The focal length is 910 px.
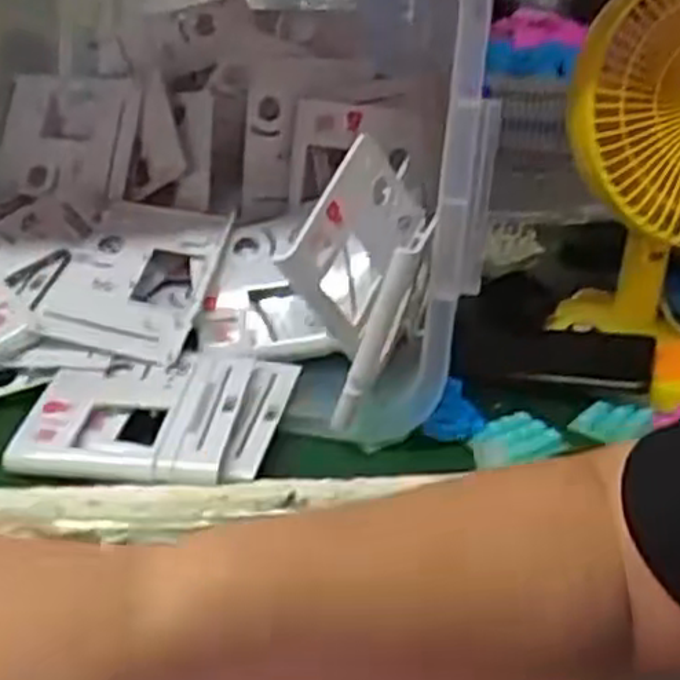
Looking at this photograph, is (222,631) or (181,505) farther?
(181,505)

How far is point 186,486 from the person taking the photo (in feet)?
1.947

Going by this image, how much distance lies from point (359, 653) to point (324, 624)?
0.066 ft

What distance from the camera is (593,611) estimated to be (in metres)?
0.343

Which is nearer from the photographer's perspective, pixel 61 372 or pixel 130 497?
pixel 130 497

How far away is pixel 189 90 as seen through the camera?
0.807 meters

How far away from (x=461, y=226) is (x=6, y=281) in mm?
369

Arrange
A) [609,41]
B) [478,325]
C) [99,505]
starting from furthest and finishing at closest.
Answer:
[478,325] > [609,41] > [99,505]

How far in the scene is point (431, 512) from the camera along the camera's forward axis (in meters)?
0.329

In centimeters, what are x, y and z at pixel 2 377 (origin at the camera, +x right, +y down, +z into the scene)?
(-25.4, 2.7, 69.4)

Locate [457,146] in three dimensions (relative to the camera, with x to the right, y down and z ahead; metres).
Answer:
(0.076, -0.125, 0.577)

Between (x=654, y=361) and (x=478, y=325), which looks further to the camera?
(x=478, y=325)

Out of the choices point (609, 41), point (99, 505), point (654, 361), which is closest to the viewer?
point (99, 505)

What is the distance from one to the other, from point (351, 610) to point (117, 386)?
1.378 ft

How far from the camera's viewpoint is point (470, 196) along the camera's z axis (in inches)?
23.10

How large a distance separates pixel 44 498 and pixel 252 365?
0.596 feet

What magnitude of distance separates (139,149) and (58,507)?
1.195ft

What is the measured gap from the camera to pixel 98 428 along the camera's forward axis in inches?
25.64

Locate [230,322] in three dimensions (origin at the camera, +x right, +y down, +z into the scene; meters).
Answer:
(-0.086, -0.014, 0.715)

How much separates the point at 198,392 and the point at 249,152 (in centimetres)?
26.6

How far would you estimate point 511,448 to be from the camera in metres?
0.670

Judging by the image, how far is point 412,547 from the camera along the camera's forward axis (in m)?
0.307

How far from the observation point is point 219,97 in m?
0.807
